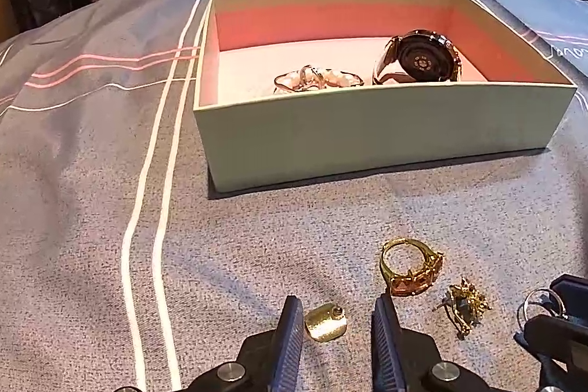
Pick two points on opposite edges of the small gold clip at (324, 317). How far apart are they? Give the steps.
True size ≈ 1.3 cm
Edge pixels: (319, 306), (334, 339)
Size in pixels = √((334 - 319)² + (339 - 306)²) = 36 px
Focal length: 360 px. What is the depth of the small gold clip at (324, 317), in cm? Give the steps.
Depth = focal length · true size / size in pixels = 360 · 1.3 / 36 = 13.0 cm
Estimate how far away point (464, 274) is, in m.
0.137
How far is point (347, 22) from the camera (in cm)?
25.0
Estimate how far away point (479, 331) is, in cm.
12.2
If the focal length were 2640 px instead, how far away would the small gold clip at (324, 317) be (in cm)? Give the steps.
Depth = focal length · true size / size in pixels = 2640 · 1.3 / 36 = 95.3 cm
